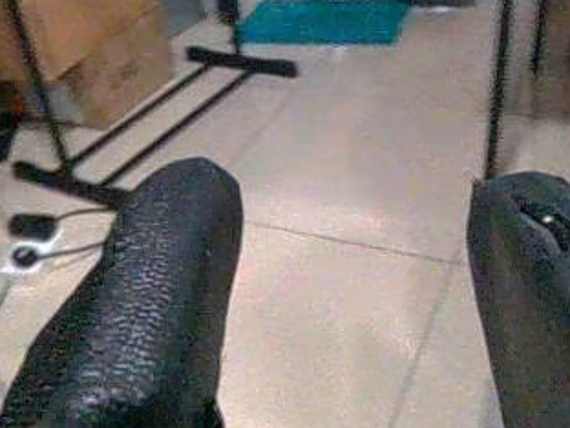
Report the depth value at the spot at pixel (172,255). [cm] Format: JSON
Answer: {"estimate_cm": 7.3}
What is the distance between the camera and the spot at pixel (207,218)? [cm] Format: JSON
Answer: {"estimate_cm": 8.1}
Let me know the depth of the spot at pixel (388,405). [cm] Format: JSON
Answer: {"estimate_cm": 105.0}
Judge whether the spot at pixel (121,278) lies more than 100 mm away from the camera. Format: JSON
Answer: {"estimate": false}
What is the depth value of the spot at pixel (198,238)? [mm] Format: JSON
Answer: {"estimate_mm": 77}
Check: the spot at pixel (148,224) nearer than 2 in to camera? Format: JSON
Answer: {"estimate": false}
